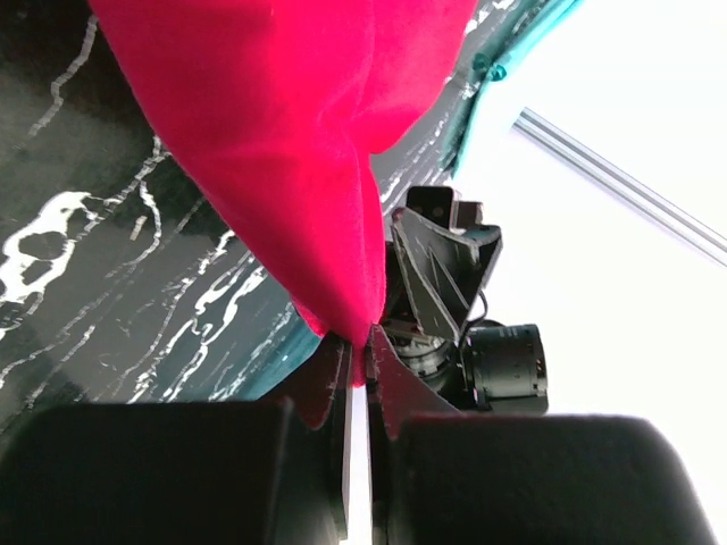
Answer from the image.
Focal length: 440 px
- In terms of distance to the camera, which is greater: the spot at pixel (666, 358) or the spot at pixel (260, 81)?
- The spot at pixel (666, 358).
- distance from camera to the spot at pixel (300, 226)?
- Around 128 millimeters.
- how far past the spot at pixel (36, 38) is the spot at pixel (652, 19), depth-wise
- Around 401 millimeters.
